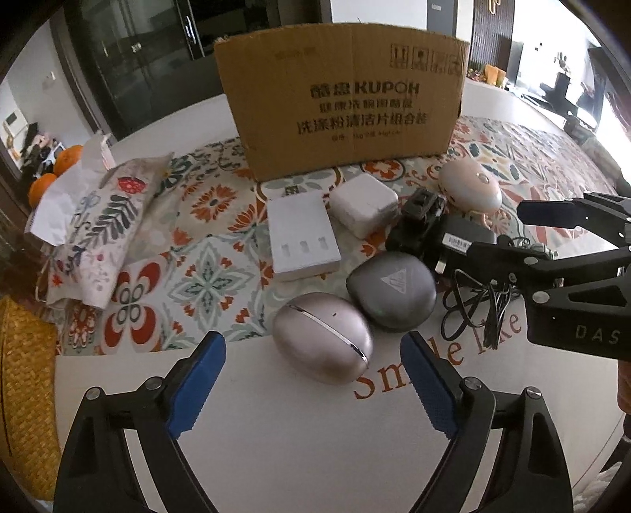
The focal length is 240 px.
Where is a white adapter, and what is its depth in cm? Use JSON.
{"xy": [303, 241], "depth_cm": 17.6}
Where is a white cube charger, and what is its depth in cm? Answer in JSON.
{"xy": [362, 203], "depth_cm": 17.4}
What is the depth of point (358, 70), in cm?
14.6
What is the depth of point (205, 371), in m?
0.089
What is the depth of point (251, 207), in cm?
22.1
